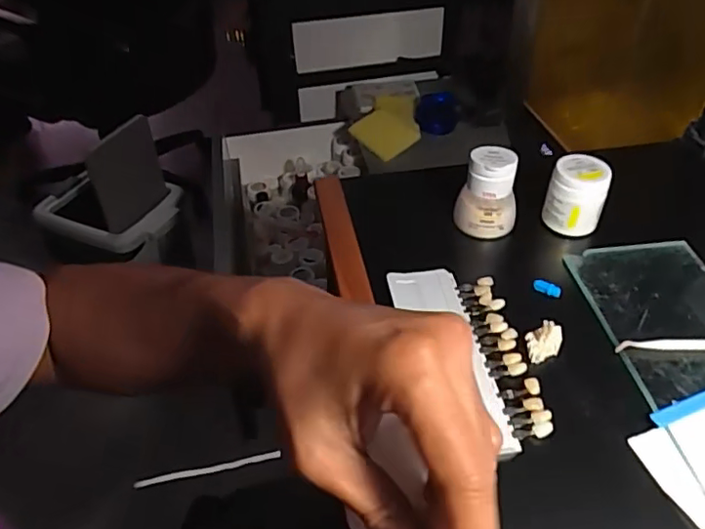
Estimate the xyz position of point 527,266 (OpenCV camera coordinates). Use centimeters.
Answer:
(14.9, 0.2, 48.9)

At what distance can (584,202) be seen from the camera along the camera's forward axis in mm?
452

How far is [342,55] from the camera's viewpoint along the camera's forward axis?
1137 millimetres

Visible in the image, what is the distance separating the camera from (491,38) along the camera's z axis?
3.496 ft

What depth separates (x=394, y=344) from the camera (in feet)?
0.681

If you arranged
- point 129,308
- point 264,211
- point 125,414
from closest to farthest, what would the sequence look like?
point 129,308, point 264,211, point 125,414

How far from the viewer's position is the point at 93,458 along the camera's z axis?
1.149m

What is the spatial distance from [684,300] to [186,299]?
0.354 metres

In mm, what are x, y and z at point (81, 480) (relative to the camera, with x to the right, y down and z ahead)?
(-537, 429, 1139)

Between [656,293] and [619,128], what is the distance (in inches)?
19.00

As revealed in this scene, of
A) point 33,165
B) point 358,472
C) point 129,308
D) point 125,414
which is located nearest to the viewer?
point 358,472

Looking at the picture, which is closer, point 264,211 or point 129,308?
point 129,308

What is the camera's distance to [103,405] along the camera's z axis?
3.788ft

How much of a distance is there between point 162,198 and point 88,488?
61.1 cm

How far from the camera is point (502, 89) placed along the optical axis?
983 mm

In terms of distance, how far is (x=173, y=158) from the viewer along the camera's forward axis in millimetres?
2101

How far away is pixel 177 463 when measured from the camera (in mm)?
1181

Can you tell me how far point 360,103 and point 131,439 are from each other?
0.809m

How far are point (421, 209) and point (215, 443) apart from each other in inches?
33.23

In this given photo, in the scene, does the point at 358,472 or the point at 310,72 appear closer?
the point at 358,472

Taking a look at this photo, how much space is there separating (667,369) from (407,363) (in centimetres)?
25.4

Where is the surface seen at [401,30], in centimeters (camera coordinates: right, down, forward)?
(9.6, -45.7, 112.4)

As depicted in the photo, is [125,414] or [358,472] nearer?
[358,472]
